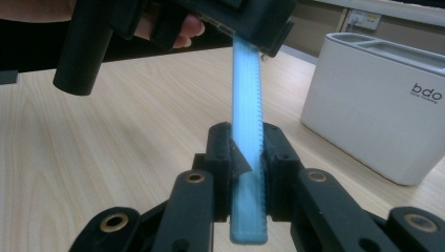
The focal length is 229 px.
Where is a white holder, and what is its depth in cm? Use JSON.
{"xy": [378, 105], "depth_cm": 21.7}
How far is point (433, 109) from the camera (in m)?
0.184
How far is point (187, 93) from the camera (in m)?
0.341
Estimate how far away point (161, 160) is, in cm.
22.6
